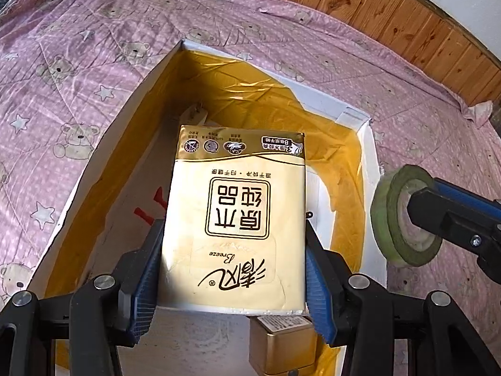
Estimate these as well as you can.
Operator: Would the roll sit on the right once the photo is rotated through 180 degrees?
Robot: No
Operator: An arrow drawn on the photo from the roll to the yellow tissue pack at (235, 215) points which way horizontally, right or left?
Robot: Left
